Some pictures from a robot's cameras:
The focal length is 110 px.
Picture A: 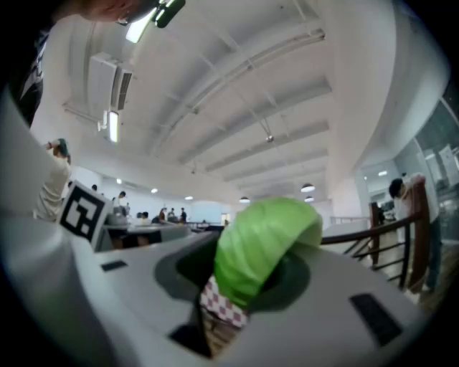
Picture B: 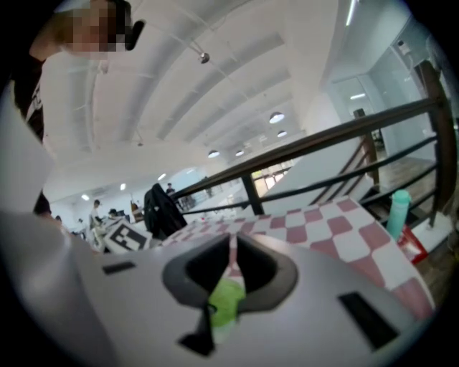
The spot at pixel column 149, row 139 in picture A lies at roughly 3.15 m from the camera.
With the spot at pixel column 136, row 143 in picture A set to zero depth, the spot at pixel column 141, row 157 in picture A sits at 0.52 m.
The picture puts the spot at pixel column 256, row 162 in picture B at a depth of 0.57 m.
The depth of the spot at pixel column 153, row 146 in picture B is 4.15 m.
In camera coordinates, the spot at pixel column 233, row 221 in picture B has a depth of 0.58 m.
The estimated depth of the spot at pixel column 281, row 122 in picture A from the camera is 2.85 m.
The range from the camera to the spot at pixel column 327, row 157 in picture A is 3.95 m.
